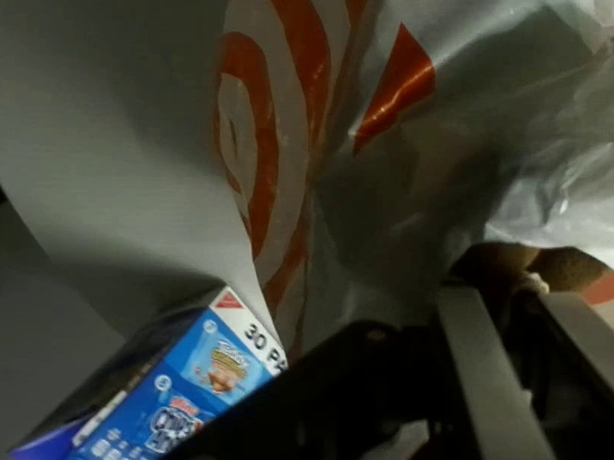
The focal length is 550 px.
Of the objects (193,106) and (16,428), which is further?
(16,428)

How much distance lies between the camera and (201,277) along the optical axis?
0.712 metres

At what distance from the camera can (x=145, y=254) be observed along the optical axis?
2.426 feet

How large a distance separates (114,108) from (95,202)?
0.504 feet

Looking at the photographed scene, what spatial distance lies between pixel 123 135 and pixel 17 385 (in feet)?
3.526

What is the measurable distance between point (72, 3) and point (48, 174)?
24.5cm

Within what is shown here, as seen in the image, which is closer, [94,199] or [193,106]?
[193,106]

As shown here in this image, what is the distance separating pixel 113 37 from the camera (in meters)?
0.563

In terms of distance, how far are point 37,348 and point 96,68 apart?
3.660 feet

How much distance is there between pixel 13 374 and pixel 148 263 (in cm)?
94.0

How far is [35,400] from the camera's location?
141.9cm

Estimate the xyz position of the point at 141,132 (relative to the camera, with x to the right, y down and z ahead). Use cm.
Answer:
(-17.4, -10.5, 61.7)

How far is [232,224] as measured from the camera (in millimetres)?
631

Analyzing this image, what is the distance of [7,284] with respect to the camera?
1627mm

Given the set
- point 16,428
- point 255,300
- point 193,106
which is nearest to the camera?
point 193,106

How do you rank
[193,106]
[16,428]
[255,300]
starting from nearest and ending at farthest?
[193,106] → [255,300] → [16,428]

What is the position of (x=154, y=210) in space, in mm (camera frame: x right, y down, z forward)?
(-177, -23, 680)

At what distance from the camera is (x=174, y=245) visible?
70.0 centimetres

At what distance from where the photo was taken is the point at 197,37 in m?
0.515

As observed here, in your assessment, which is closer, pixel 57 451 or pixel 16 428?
pixel 57 451

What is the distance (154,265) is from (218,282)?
0.321 ft

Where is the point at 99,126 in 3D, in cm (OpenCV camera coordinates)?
(-22.6, -11.4, 64.4)

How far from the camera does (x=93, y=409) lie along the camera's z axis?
22.75 inches
